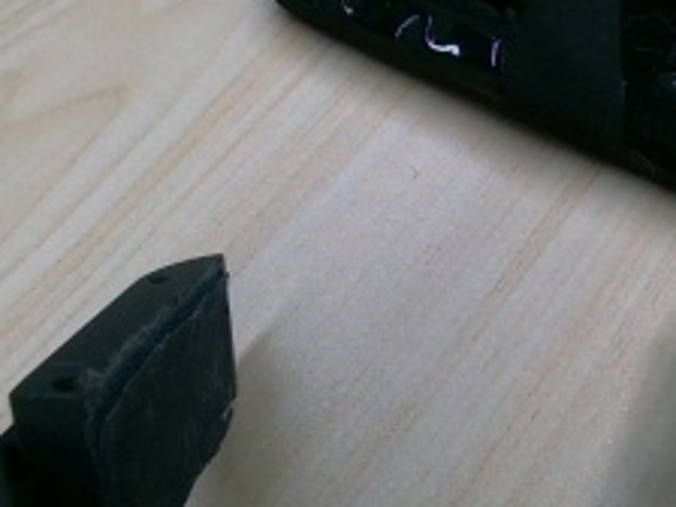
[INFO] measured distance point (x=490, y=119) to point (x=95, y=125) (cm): 8
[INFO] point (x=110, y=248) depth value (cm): 12
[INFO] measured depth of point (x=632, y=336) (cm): 10
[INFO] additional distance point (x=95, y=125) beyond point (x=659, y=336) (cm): 3
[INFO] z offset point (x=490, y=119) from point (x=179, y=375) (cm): 5
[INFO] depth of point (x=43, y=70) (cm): 15
